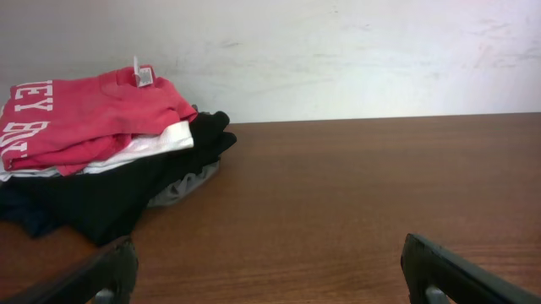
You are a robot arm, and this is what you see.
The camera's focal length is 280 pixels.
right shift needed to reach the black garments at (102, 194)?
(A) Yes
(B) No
B
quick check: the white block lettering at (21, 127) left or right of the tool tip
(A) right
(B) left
B
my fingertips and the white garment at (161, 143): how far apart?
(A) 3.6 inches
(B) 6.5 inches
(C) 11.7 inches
C
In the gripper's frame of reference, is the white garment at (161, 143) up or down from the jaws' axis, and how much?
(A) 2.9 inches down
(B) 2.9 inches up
A
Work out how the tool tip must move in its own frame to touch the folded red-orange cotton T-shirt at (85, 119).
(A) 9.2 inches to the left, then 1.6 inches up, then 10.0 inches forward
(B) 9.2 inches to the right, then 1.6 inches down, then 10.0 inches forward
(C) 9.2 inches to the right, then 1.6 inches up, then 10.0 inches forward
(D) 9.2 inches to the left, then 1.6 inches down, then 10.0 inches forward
D
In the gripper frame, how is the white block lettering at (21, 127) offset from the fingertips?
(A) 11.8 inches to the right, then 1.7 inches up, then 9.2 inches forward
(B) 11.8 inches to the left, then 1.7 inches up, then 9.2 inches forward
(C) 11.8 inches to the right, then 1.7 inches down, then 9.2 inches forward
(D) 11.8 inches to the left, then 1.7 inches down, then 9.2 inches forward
D
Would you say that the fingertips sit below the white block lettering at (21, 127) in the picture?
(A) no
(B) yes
B
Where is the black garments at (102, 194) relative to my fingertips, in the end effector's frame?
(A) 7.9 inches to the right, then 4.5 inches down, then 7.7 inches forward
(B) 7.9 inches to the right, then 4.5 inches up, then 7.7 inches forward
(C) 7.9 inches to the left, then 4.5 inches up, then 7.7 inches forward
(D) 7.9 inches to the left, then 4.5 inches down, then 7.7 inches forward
D
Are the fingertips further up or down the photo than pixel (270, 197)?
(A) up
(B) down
B
